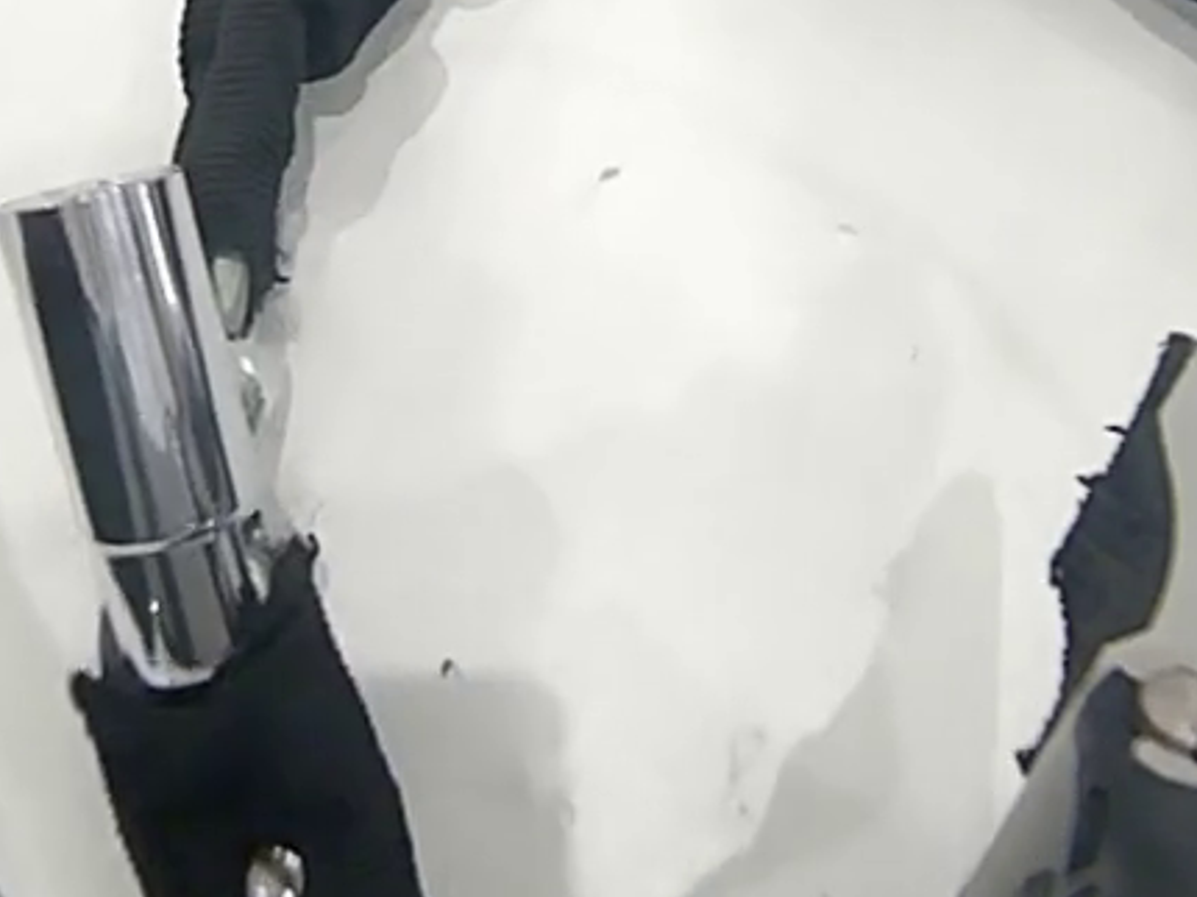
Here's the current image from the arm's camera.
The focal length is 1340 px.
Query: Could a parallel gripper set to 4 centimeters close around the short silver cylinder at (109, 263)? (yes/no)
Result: yes
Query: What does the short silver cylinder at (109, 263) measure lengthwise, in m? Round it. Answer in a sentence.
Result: Lengthwise, the short silver cylinder at (109, 263) comes in at around 0.05 meters.
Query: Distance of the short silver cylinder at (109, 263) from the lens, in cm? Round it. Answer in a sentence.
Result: The short silver cylinder at (109, 263) sits 13 centimeters from the camera.
